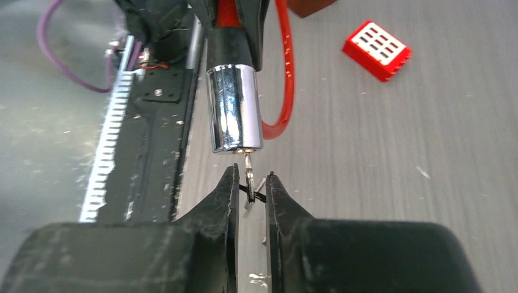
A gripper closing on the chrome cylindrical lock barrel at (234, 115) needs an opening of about 2.3 centimetres.
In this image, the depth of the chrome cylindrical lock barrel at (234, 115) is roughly 11.6 centimetres.
